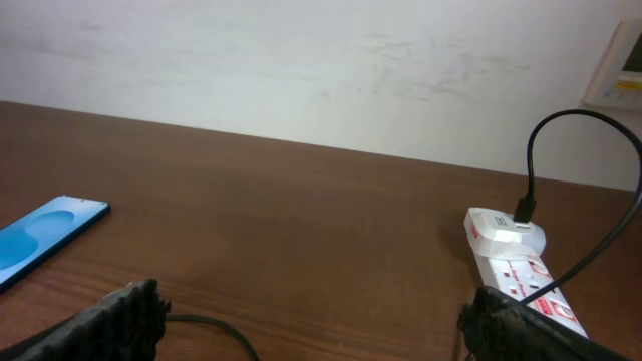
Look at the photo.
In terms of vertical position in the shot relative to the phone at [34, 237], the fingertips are further down.
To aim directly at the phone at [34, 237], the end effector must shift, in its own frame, down.
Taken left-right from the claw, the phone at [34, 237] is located 30.1 cm to the left.
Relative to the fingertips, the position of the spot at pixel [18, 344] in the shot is lower.
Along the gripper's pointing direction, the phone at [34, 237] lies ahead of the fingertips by 21.1 cm.
